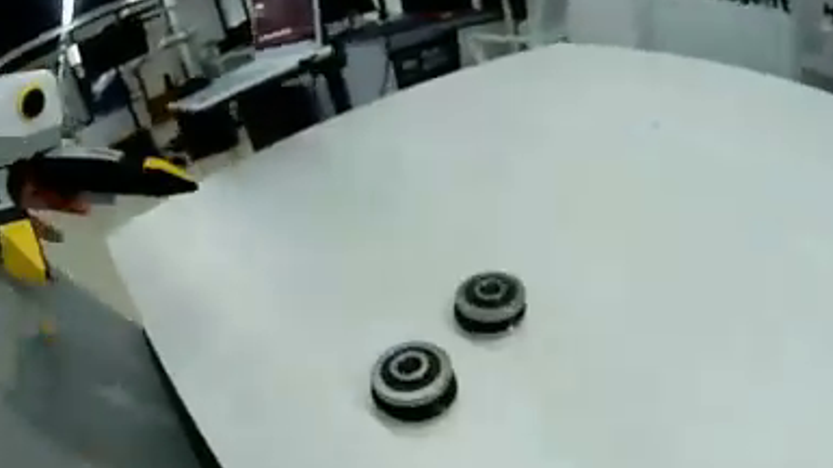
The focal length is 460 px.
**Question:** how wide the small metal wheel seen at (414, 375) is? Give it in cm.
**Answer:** Something like 5.8 cm.

